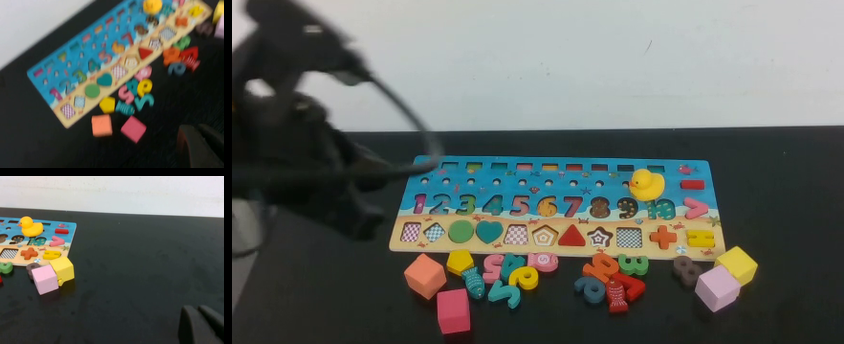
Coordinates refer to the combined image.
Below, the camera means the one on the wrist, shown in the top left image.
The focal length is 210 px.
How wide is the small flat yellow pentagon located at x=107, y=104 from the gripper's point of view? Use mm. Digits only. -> 35
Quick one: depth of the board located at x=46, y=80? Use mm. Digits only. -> 518
